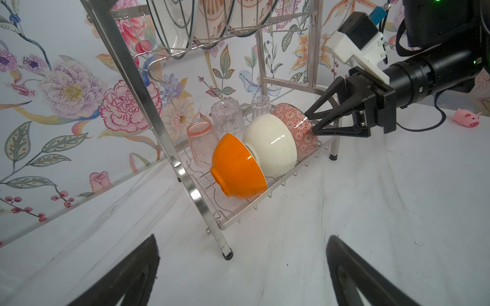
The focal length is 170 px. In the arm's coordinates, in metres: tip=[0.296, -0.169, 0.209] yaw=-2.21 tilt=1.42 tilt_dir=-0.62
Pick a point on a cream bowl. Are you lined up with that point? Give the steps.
Cream bowl: pixel (268, 137)
Where the gripper would land if it went straight down: below the picture
Offset right in the picture ≈ 0.036 m
Offset up in the picture ≈ 0.193 m
Picture right, in the arm's axes = (cos(yaw), sin(yaw)) = (cos(-2.21), sin(-2.21)) = (-0.597, -0.803)
Picture up, in the arm's axes = (-sin(yaw), cos(yaw)) = (0.803, -0.597)
Move = offset right × picture right + offset up × picture up = 0.036 × (-0.597, -0.803) + 0.193 × (0.803, -0.597) = (0.133, -0.144) m
New position = tip + move = (0.296, -0.169) + (0.133, -0.144) = (0.429, -0.313) m
Length of the move = √(0.133² + (-0.144)²) = 0.196 m
Lined up (within 0.02 m)? 0.196 ≥ 0.02, so no
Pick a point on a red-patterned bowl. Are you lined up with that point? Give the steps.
Red-patterned bowl: pixel (300, 126)
Where the gripper would land if it went straight down: below the picture
Offset right in the picture ≈ 0.096 m
Offset up in the picture ≈ 0.217 m
Picture right, in the arm's axes = (cos(yaw), sin(yaw)) = (cos(-2.21), sin(-2.21)) = (-0.597, -0.803)
Picture up, in the arm's axes = (-sin(yaw), cos(yaw)) = (0.803, -0.597)
Move = offset right × picture right + offset up × picture up = 0.096 × (-0.597, -0.803) + 0.217 × (0.803, -0.597) = (0.117, -0.207) m
New position = tip + move = (0.296, -0.169) + (0.117, -0.207) = (0.413, -0.376) m
Length of the move = √(0.117² + (-0.207)²) = 0.238 m
Lined up (within 0.02 m)? 0.238 ≥ 0.02, so no
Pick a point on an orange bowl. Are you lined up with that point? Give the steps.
Orange bowl: pixel (235, 170)
Where the gripper would land if it went straight down: below the picture
Offset right in the picture ≈ -0.020 m
Offset up in the picture ≈ 0.142 m
Picture right, in the arm's axes = (cos(yaw), sin(yaw)) = (cos(-2.21), sin(-2.21)) = (-0.597, -0.803)
Picture up, in the arm's axes = (-sin(yaw), cos(yaw)) = (0.803, -0.597)
Move = offset right × picture right + offset up × picture up = -0.020 × (-0.597, -0.803) + 0.142 × (0.803, -0.597) = (0.126, -0.069) m
New position = tip + move = (0.296, -0.169) + (0.126, -0.069) = (0.422, -0.238) m
Length of the move = √(0.126² + (-0.069)²) = 0.144 m
Lined up (within 0.02 m)? 0.144 ≥ 0.02, so no
